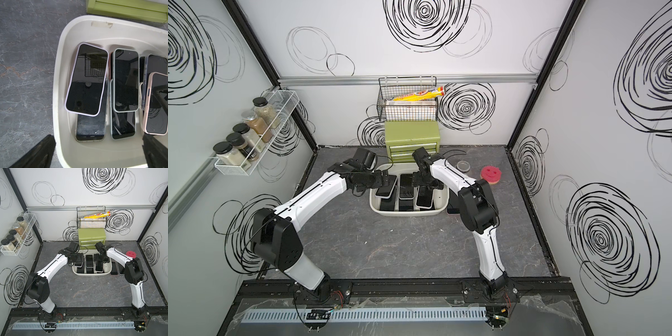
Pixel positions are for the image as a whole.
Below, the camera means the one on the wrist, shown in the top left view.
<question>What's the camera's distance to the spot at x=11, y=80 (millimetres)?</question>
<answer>About 230 millimetres.</answer>
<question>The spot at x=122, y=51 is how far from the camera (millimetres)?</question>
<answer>About 224 millimetres.</answer>
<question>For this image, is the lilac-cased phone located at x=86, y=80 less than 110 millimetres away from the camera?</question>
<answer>No.</answer>
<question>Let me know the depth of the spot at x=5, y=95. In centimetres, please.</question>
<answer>About 22.8 centimetres.</answer>
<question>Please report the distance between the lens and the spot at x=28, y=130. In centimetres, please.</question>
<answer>About 23.0 centimetres.</answer>
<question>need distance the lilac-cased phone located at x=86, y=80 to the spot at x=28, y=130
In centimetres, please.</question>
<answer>About 16.7 centimetres.</answer>
